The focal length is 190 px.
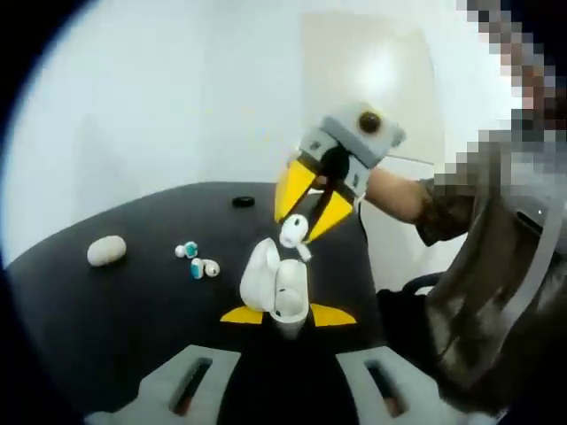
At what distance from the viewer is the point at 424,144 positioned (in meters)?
0.572

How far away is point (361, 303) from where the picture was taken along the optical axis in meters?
0.132

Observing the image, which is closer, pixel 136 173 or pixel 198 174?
pixel 136 173

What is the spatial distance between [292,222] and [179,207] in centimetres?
37.8

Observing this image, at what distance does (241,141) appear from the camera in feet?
2.462

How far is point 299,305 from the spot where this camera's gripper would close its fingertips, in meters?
0.037

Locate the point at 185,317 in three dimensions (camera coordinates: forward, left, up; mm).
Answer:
(106, 75, -73)

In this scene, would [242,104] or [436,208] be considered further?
[242,104]

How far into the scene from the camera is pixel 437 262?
68.4cm

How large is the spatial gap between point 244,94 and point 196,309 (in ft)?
2.721

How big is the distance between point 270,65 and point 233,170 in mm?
506

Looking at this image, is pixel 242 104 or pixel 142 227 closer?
pixel 142 227

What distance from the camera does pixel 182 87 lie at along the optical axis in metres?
0.575

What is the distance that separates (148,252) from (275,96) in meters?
0.724

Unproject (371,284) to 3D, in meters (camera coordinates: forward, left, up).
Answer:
(0.156, -0.077, -0.063)

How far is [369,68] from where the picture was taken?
0.521m

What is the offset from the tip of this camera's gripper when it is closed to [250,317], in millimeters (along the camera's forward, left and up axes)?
(-37, 18, -2)

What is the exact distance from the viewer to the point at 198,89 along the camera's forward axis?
675 millimetres

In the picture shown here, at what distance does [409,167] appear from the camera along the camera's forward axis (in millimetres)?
623

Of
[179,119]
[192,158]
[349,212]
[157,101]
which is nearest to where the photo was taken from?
[349,212]

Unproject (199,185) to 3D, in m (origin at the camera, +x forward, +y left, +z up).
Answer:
(0.713, 0.373, 0.131)

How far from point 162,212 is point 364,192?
0.393 m

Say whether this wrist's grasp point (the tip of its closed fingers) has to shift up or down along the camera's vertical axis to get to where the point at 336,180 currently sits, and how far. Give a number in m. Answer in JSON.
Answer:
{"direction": "up", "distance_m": 0.085}

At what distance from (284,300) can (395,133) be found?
0.190 m

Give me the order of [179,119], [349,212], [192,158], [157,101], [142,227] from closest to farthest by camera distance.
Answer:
[349,212] < [142,227] < [157,101] < [179,119] < [192,158]

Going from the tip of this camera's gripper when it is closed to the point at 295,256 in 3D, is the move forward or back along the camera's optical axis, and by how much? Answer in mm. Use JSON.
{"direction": "forward", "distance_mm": 77}

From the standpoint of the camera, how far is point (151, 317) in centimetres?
9.7
